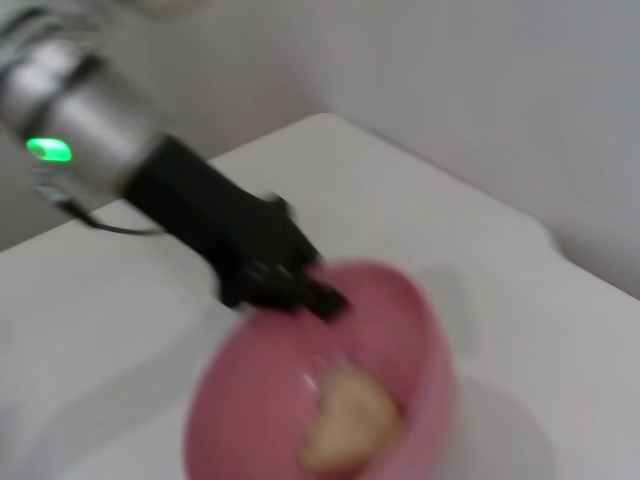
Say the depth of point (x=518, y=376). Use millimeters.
410 mm.
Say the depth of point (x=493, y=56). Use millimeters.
493 mm.
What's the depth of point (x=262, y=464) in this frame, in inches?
14.6 in.
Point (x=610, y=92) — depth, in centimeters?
41.6 cm.
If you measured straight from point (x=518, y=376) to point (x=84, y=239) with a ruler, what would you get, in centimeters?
48.7 cm.
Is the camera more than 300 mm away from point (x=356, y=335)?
Yes.
